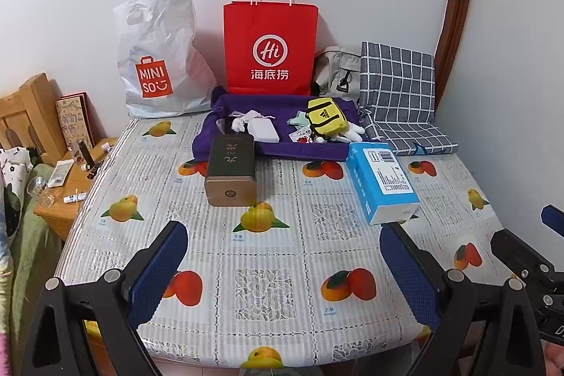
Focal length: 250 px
<question>Imagine sliding the dark tin seen at 230,172 to where the grey checked cushion seen at 399,98 is: how far left/right, up/down and forward/back does it go, by the camera's axes? (in inches)</question>
<answer>15.9 in to the right, 7.2 in up, 9.2 in forward.</answer>
<question>Given that the blue tissue pack seen at 382,184 won't move, must the purple cloth seen at 272,150 go left or right to reach it?</question>
<answer>Right.</answer>
<question>Horizontally in the image, is the blue tissue pack seen at 382,184 on the left or the right of the small white box seen at 263,132?</question>
<answer>Right.</answer>
